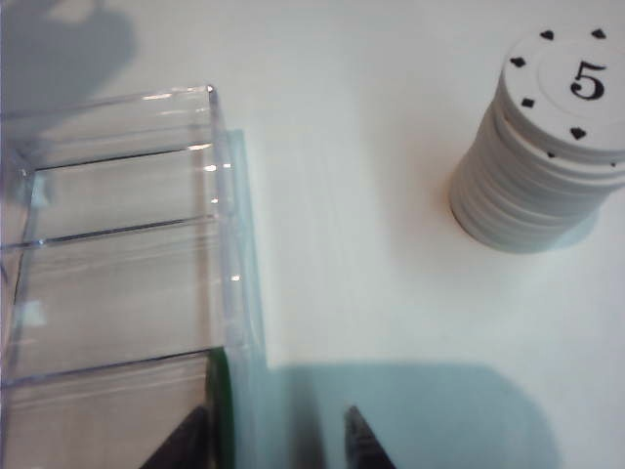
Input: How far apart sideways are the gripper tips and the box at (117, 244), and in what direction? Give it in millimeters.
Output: 59 left
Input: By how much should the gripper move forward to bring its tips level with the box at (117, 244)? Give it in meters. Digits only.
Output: 0.060
